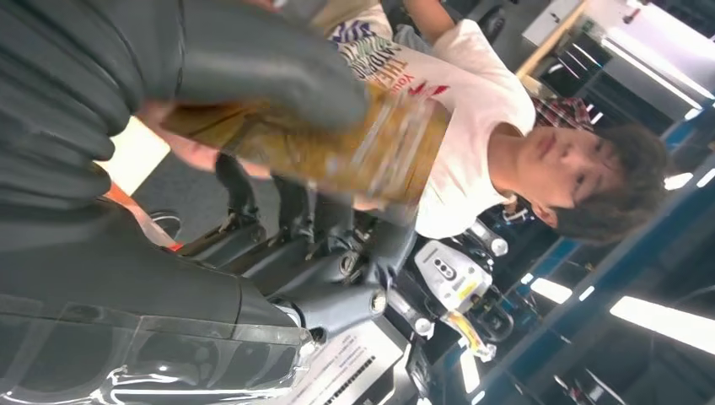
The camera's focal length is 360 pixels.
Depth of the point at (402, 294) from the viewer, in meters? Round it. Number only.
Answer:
2.00
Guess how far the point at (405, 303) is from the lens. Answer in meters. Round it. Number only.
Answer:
1.96
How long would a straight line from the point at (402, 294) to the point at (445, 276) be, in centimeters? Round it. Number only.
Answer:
27
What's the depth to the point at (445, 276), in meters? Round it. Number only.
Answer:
1.89
